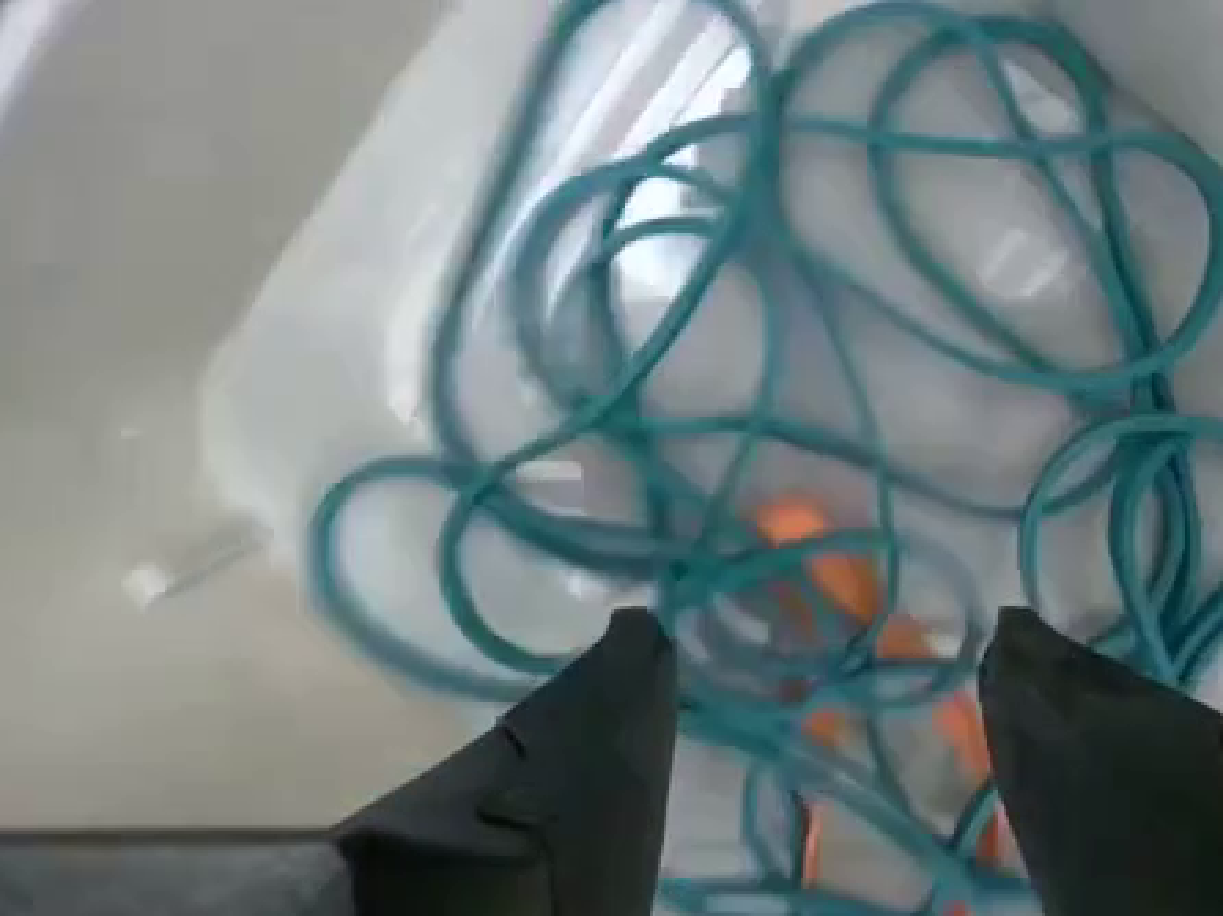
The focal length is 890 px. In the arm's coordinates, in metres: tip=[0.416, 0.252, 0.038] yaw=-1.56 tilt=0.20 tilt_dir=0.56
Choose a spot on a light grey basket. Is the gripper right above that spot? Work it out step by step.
Light grey basket: at (105, 412)
Going straight down, the gripper lands at: (826, 625)
Gap right in the image ≈ -0.102 m
Gap up in the image ≈ 0.029 m
Image right, in the arm's axes = (cos(yaw), sin(yaw)) = (cos(-1.56), sin(-1.56)) = (0.011, -1.000)
Image up, in the arm's axes = (-sin(yaw), cos(yaw)) = (1.000, 0.011)
Move = gap right × image right + gap up × image up = -0.102 × (0.011, -1.000) + 0.029 × (1.000, 0.011) = (0.028, 0.102) m
Target = tip + move = (0.416, 0.252) + (0.028, 0.102) = (0.444, 0.354) m
Distance to move = √(0.028² + 0.102²) = 0.106 m
Lined up (within 0.02 m)? 0.106 ≥ 0.02, so no
